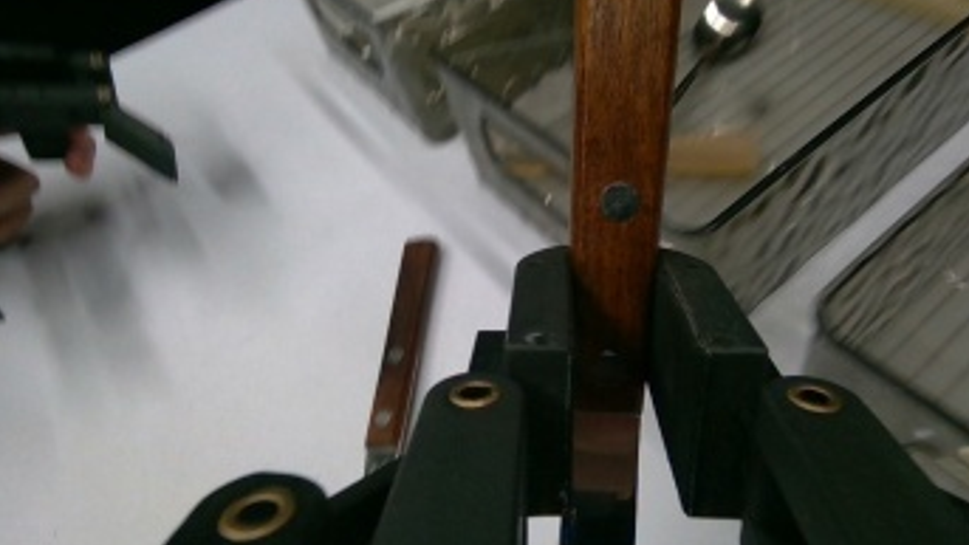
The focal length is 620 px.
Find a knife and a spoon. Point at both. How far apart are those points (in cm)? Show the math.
Knife: pixel (422, 249), depth ≈ 27.7 cm
Spoon: pixel (733, 15), depth ≈ 33.0 cm
Gap across the image ≈ 20.1 cm
Depth gap = 33.0 − 27.7 = 5.3 cm
Straight-line distance = √(gap across the image² + depth gap²) = √(20.1² + 5.3²) = 20.8 cm
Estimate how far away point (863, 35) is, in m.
0.330
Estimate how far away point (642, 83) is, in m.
0.077
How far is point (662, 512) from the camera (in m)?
0.201
